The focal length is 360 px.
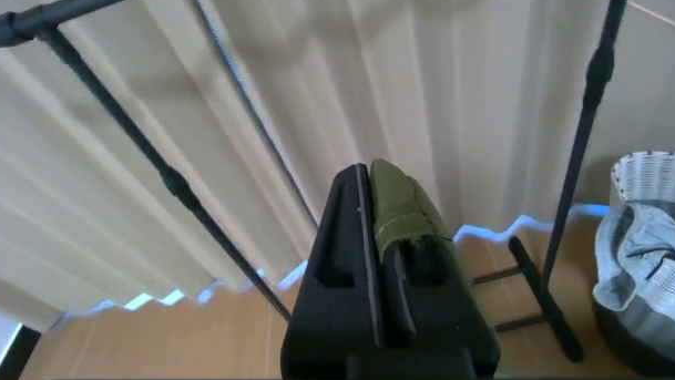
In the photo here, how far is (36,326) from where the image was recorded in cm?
149.7

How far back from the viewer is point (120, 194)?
105.8 centimetres

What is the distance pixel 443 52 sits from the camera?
0.784 metres

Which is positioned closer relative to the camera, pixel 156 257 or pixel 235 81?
pixel 235 81

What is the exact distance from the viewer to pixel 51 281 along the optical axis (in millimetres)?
1359

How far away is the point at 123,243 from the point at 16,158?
1.238ft

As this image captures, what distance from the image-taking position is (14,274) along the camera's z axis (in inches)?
51.50

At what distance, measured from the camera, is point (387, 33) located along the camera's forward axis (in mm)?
732

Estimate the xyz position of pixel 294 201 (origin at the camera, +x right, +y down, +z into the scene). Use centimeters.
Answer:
(-12.2, 2.9, 102.8)

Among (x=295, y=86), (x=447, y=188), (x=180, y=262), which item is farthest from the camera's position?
(x=180, y=262)

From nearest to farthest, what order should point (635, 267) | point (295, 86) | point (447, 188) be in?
point (635, 267)
point (295, 86)
point (447, 188)

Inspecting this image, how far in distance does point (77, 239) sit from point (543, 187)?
4.798 ft

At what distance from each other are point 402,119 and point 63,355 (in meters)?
1.630

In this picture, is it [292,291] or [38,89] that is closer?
[38,89]

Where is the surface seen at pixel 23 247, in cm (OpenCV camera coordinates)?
(-102.9, 19.0, 119.0)

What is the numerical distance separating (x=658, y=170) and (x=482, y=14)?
54.9cm

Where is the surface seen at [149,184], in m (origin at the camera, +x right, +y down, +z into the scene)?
(-0.503, -0.016, 0.969)

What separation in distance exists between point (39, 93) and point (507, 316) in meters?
1.328

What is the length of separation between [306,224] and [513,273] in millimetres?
684

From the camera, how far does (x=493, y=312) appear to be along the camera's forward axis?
110.6 centimetres

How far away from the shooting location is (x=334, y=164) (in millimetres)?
1013

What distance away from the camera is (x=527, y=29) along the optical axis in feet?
2.332

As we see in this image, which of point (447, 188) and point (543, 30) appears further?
point (447, 188)
